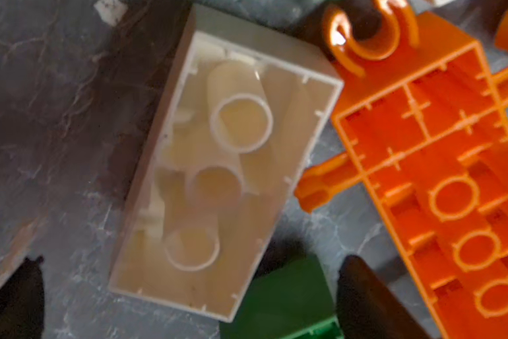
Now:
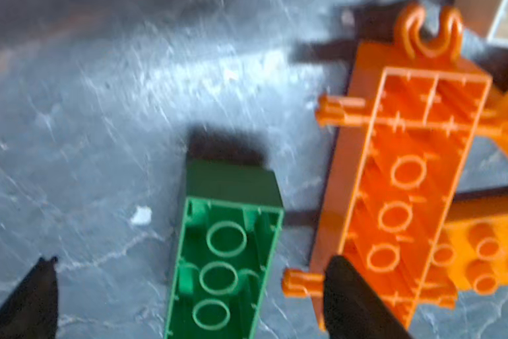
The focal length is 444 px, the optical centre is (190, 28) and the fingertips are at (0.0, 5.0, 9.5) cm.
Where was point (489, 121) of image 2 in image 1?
out of view
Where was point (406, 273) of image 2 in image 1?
out of view
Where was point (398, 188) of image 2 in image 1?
[453, 220]
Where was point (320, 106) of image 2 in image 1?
[298, 194]
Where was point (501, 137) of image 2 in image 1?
out of view
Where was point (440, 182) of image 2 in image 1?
[507, 176]
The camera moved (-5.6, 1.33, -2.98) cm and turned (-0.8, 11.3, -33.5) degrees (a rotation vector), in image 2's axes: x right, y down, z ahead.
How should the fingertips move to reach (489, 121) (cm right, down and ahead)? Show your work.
Same point in image 1: out of view, so can't triangulate
Depth ≈ 13.3 cm
Right of the camera ≈ 9.0 cm
Down from the camera ≈ 2.6 cm
Offset = (right, down, depth) − fingertips = (9.0, 2.6, 13.3) − (0.0, 5.0, 9.5) = (9.0, -2.4, 3.8) cm
Between the fingers? no
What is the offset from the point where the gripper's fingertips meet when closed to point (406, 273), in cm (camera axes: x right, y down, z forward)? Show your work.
Same point in image 1: out of view, so can't triangulate
Depth ≈ 15.4 cm
Right of the camera ≈ 7.5 cm
Down from the camera ≈ 7.9 cm
Offset = (right, down, depth) − fingertips = (7.5, 7.9, 15.4) − (0.0, 5.0, 9.5) = (7.5, 2.9, 5.9) cm
Between the fingers? no
